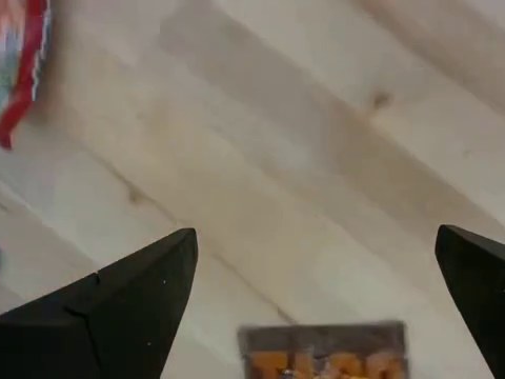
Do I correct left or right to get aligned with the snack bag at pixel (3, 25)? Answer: left
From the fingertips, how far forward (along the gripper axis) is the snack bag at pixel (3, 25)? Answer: 0.047 metres
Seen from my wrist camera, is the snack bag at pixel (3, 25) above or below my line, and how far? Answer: up 0.068 metres
